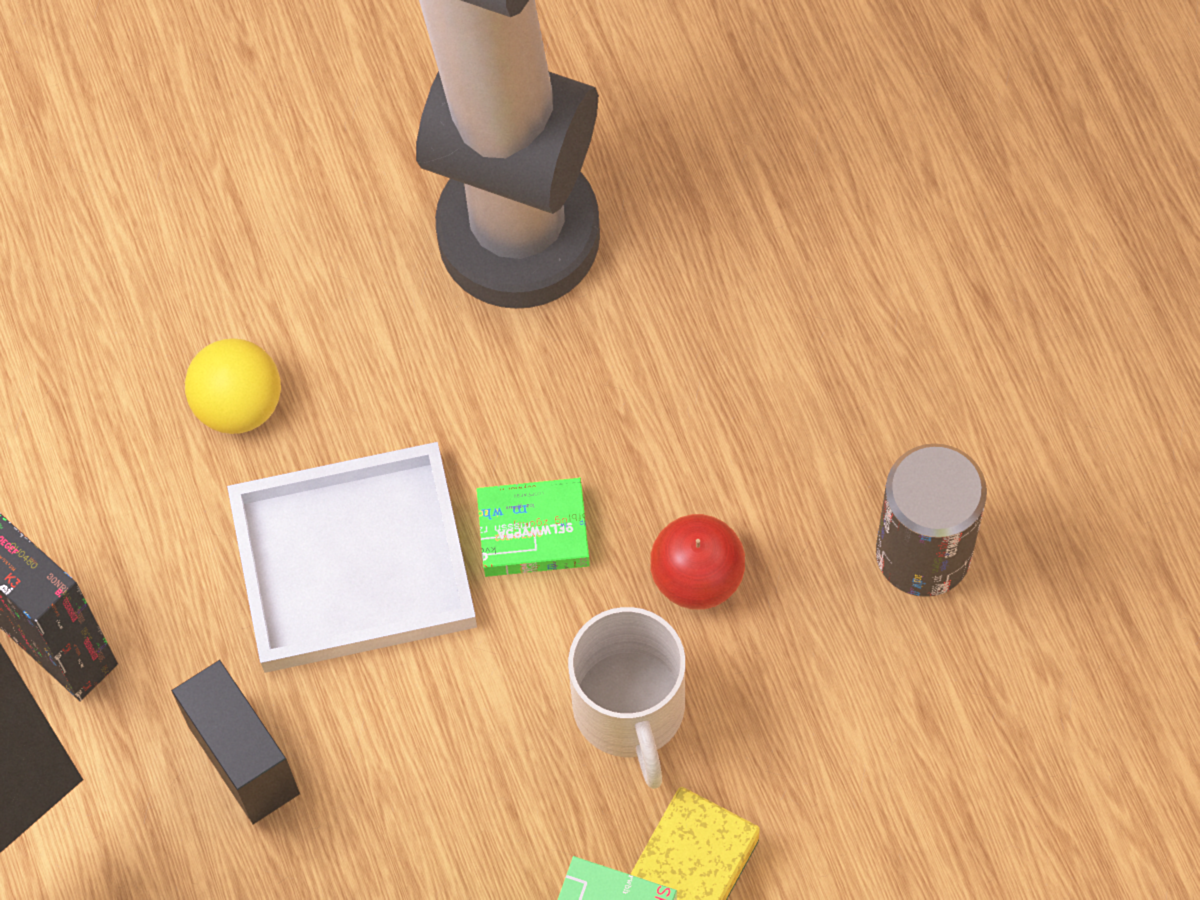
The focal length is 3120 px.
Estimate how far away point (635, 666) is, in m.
2.122
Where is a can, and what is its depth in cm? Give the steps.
Pixel: (930, 519)
Edge pixels: (882, 508), (978, 531)
Size in pixels = sqrt((978 - 882)**2 + (531 - 508)**2) = 99 px
Real size ~ 6.4 cm
Depth = focal length * real size / size in pixels = 3120 * 6.4 / 99 = 201.7 cm
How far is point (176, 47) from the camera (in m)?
2.322
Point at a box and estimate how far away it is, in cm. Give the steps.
Pixel: (236, 741)
Edge pixels: (193, 676), (279, 806)
Size in pixels = sqrt((279 - 193)**2 + (806 - 676)**2) = 156 px
Real size ~ 10.9 cm
Depth = focal length * real size / size in pixels = 3120 * 10.9 / 156 = 218.0 cm
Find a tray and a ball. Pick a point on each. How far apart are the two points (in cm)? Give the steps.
Tray: at (351, 557), depth ~ 215.9 cm
Ball: at (232, 386), depth ~ 214.5 cm
Offset in the image plane ~ 14.3 cm
Depth offset = 215.9 - 214.5 = 1.4 cm
Straight-line distance = sqrt(offset in the image plane**2 + depth offset**2) = sqrt(14.3**2 + 1.4**2) = 14.4 cm
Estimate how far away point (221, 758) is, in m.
2.022
